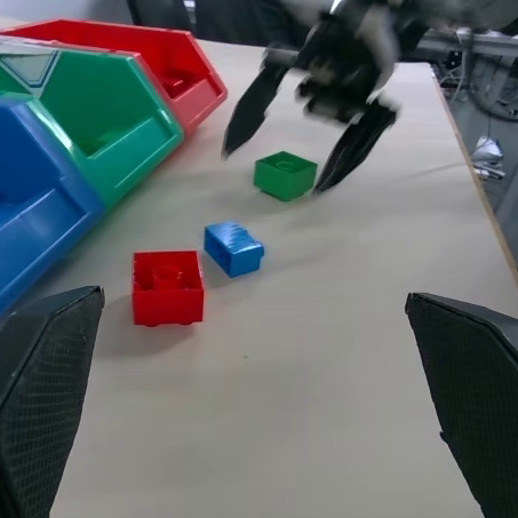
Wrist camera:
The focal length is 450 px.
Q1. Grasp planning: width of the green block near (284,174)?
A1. 1.6 in, roughly.

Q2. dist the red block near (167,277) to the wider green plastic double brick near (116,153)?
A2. Estimated: 3.6 in.

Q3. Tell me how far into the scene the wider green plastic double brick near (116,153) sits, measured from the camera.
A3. The wider green plastic double brick near (116,153) sits about 10.0 in away.

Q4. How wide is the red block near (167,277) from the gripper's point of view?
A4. Close to 1.2 in.

